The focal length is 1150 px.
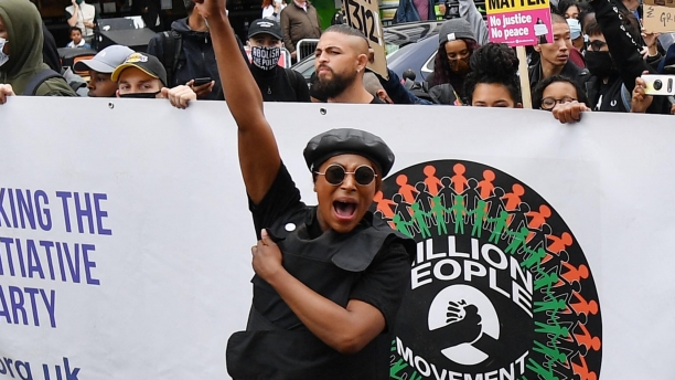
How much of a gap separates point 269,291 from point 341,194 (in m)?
0.32

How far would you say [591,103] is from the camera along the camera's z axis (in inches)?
216

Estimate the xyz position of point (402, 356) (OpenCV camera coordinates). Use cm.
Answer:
(21, 55, 379)

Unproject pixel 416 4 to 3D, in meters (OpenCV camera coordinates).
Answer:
(1.22, -2.85, 17.62)

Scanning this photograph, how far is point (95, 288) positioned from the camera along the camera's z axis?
443cm

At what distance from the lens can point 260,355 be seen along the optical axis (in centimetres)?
290

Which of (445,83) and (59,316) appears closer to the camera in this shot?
(59,316)

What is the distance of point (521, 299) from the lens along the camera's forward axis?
360cm

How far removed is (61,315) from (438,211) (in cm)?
166

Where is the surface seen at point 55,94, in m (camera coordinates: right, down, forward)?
(-1.27, -0.43, 5.19)

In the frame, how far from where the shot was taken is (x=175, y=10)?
21.6 metres

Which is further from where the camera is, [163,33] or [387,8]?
[387,8]

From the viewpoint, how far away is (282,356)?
287cm

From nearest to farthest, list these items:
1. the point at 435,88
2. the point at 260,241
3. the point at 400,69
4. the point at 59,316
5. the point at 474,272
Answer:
1. the point at 260,241
2. the point at 474,272
3. the point at 59,316
4. the point at 435,88
5. the point at 400,69

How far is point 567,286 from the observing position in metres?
3.54

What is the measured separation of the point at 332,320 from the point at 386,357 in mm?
318

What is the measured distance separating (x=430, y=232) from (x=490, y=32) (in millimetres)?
1447

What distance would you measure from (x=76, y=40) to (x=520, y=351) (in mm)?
14087

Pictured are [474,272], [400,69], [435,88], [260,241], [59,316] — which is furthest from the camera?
[400,69]

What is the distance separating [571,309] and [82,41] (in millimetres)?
14380

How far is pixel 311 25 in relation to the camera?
612 inches

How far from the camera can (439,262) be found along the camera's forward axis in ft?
12.2

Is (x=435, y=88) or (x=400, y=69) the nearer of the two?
(x=435, y=88)
